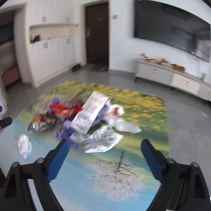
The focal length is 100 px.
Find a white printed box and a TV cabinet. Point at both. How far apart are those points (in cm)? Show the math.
White printed box: pixel (90, 111), depth ≈ 27.7 cm
TV cabinet: pixel (176, 81), depth ≈ 130.6 cm
Offset across the image ≈ 136.6 cm
Depth offset = 130.6 - 27.7 = 102.9 cm
Distance = sqrt(offset across the image^2 + depth offset^2) = sqrt(136.6^2 + 102.9^2) = 171.0 cm
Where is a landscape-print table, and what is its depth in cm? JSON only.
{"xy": [123, 170], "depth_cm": 19.8}
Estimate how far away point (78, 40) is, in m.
2.19
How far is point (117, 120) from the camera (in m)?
0.28
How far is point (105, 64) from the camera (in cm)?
225.4
